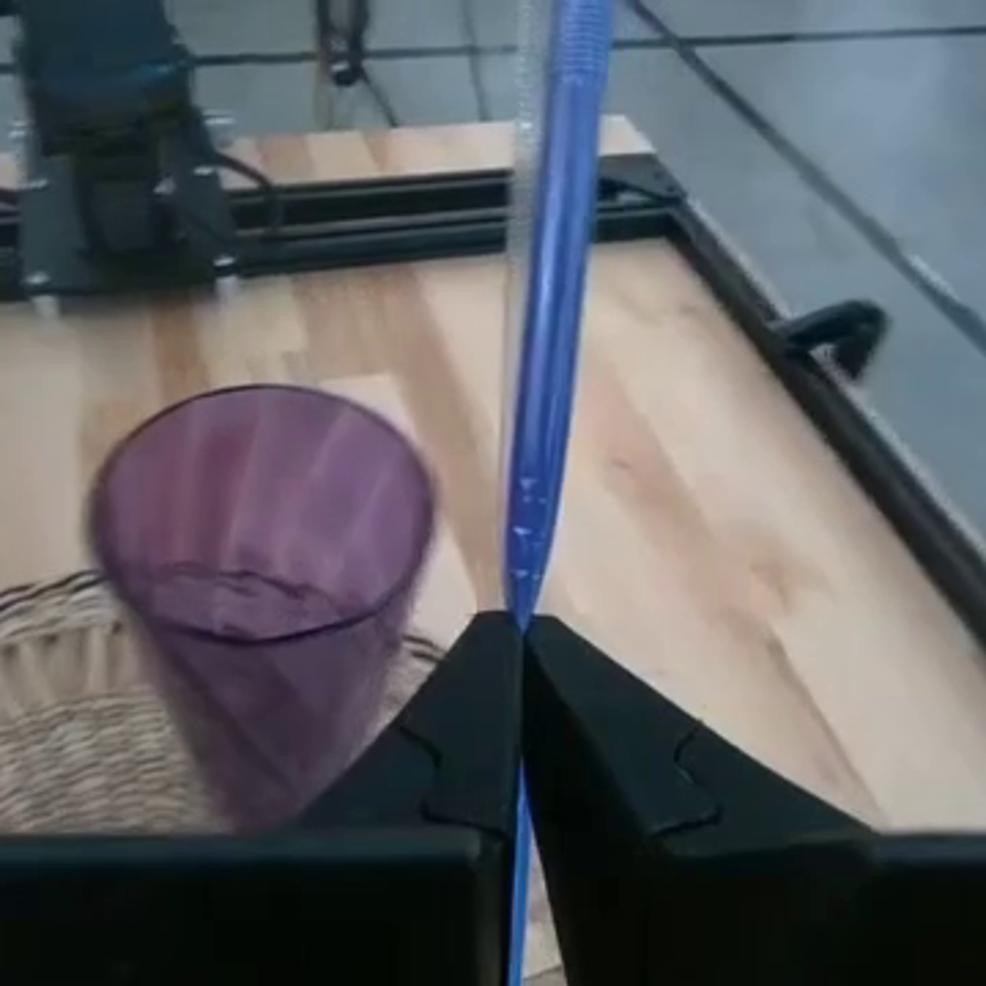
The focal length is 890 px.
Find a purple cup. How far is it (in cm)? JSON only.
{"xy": [264, 488], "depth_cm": 27.1}
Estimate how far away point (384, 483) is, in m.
0.255
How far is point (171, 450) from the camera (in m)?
0.247
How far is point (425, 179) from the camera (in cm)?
61.6
